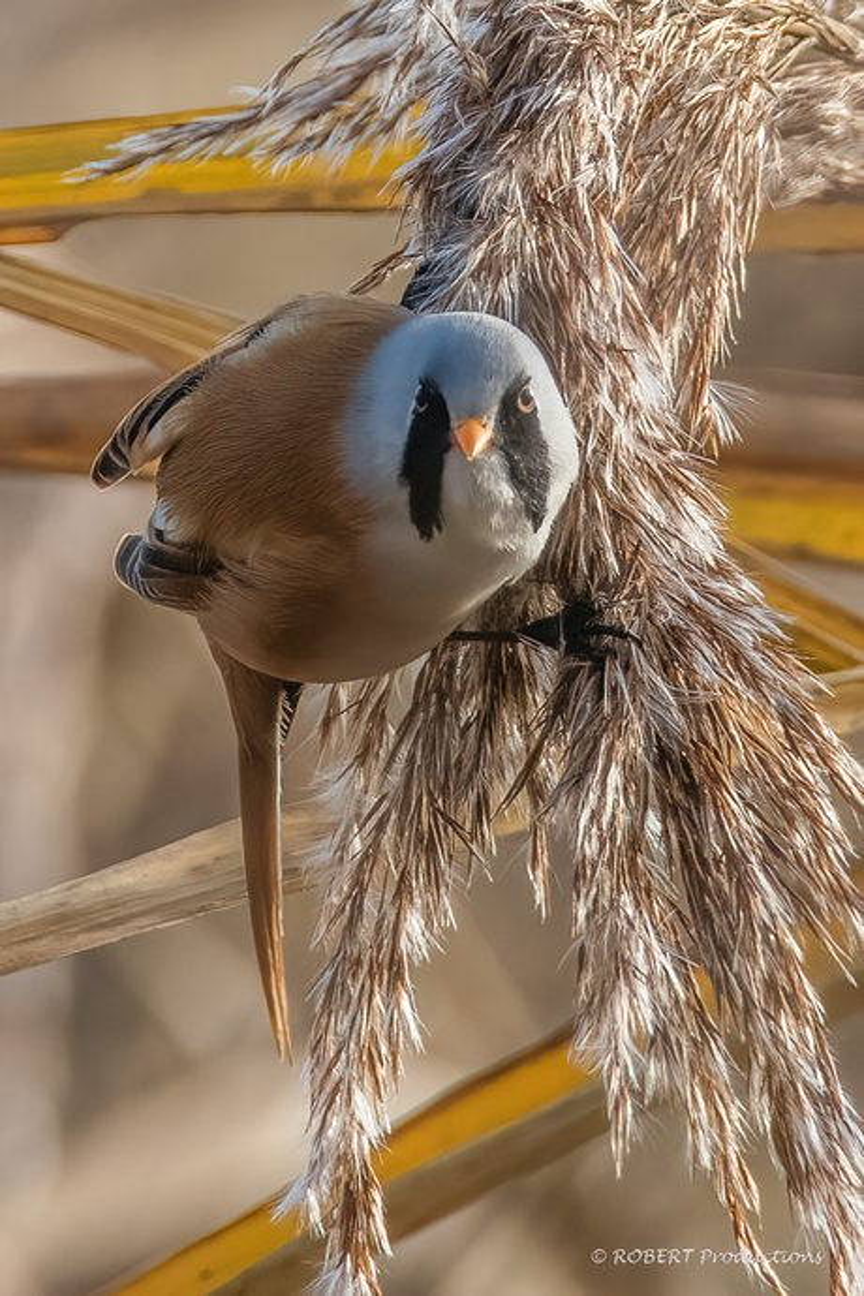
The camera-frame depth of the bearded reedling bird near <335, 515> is 17 centimeters.
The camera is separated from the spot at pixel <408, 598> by 16 centimeters.
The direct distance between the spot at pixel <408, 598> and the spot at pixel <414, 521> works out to 1 centimeter.
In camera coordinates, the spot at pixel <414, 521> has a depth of 16 centimeters.
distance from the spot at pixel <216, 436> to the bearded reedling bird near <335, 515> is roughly 3 centimeters
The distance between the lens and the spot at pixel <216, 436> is 18 centimeters.
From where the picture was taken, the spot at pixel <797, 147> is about 23 centimeters away.
